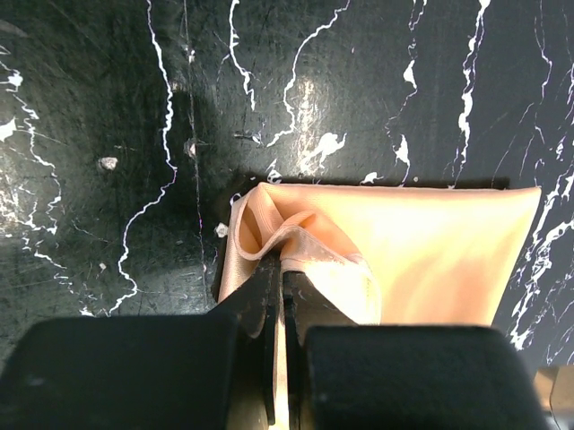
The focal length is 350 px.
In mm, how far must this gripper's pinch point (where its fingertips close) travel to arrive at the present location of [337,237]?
26

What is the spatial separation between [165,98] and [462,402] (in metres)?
0.12

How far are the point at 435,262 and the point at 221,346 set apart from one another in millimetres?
195

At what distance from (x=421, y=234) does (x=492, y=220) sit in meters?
0.05

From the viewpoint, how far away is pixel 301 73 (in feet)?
0.42

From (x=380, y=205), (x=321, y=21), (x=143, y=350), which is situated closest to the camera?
(x=143, y=350)

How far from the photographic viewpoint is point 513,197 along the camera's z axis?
207 mm

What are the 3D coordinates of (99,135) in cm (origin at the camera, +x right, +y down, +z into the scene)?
(-6.0, -2.6, 11.1)

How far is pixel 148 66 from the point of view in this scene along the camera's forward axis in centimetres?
10.8

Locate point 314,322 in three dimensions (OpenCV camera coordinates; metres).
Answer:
(0.006, 0.024, 0.079)

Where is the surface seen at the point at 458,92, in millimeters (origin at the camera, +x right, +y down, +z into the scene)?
(80, -59, 163)

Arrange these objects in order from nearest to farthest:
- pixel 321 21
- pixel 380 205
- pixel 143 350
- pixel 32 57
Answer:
pixel 143 350, pixel 32 57, pixel 321 21, pixel 380 205

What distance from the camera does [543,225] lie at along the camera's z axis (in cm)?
24.5

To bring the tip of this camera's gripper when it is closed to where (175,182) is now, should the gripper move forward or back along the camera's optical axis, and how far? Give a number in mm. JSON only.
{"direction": "back", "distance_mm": 22}

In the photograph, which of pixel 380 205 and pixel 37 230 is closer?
pixel 37 230

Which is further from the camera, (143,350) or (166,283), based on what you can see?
(166,283)

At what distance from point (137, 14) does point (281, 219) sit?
0.09m

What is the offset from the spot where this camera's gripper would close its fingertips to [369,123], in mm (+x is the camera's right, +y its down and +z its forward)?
(37, -60, 1)

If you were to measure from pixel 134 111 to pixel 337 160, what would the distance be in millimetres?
82

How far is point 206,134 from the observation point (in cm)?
12.4

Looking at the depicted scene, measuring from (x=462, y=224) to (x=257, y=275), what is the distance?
0.456 ft

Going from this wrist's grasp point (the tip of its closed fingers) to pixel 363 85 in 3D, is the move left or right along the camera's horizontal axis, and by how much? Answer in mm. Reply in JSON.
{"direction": "right", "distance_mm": 32}

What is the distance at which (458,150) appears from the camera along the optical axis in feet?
0.59

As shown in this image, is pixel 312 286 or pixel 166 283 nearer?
pixel 312 286

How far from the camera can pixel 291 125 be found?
136mm

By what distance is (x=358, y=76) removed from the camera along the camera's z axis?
0.456 feet

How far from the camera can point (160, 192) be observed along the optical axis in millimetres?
126
